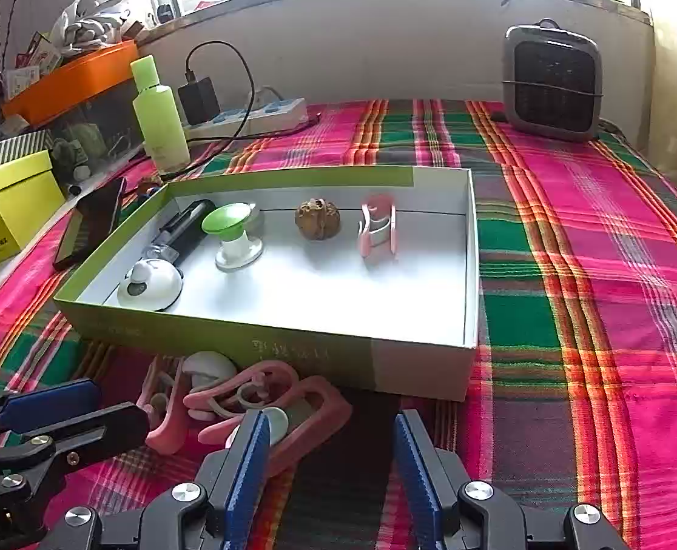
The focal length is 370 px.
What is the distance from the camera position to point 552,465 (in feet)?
0.37

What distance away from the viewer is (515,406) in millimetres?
137

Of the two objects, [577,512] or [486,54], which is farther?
[486,54]

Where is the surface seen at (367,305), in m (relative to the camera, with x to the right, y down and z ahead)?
(0.015, 0.016, 0.193)

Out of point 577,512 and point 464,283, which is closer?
point 577,512

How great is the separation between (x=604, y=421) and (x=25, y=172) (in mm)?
660

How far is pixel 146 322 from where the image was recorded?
0.545 feet

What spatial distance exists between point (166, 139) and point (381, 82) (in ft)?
1.21

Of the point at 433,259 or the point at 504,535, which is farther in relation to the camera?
the point at 433,259

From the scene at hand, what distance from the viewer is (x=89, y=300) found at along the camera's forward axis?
21.7 cm

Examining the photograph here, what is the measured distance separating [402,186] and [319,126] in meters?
0.26

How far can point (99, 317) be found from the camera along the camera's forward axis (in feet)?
0.59

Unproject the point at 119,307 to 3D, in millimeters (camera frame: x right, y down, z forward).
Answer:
(-112, 14, 167)

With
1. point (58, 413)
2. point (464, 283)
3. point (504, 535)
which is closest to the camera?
point (504, 535)

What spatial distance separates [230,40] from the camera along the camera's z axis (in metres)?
0.56

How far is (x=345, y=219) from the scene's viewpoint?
25.9 centimetres

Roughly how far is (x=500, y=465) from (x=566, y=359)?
0.06 metres

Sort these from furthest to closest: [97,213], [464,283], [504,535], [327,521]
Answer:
[97,213] > [464,283] > [327,521] > [504,535]

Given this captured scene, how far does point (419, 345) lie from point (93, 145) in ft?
2.18

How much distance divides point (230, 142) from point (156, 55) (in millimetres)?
381

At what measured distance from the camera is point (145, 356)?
0.620ft

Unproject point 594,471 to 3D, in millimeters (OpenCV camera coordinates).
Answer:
(103, 73, 106)

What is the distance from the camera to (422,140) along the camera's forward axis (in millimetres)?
374
